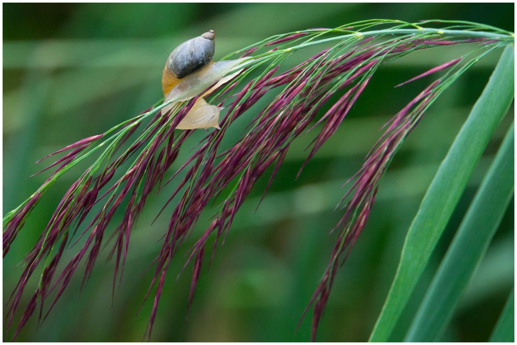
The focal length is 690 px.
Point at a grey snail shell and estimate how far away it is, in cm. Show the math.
Pixel: (192, 55)
Edges: (169, 71), (215, 36)
Size in the image = sqrt((215 - 169)^2 + (71 - 36)^2) = 58 px
Physical size ≈ 1.2 cm
Depth = focal length * physical size / size in the image = 690 * 1.2 / 58 = 14.3 cm
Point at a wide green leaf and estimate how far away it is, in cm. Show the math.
Pixel: (466, 246)
Edges: (421, 340), (513, 125)
Size in the image = sqrt((513 - 421)^2 + (340 - 125)^2) = 234 px
Physical size ≈ 5.2 cm
Depth = focal length * physical size / size in the image = 690 * 5.2 / 234 = 15.3 cm
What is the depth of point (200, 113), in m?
0.148
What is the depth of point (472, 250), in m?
0.154
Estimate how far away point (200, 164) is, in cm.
14.1
